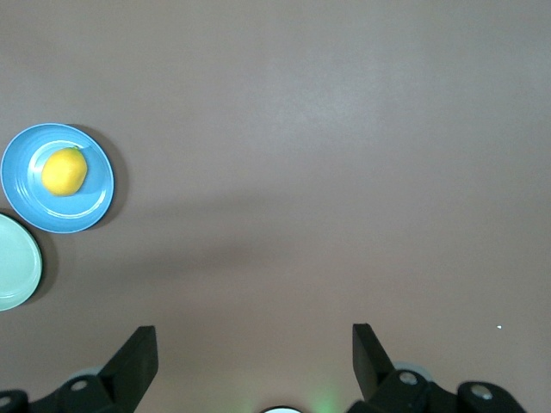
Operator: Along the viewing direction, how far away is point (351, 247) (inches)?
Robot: 25.6
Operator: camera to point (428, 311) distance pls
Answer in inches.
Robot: 26.7
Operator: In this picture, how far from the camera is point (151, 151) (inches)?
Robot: 24.0
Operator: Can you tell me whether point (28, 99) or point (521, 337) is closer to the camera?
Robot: point (28, 99)
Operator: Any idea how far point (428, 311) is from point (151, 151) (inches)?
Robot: 24.7
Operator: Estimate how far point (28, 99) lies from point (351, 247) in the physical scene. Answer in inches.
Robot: 25.6
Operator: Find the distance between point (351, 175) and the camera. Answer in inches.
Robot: 24.5
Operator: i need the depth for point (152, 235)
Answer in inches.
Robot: 25.1
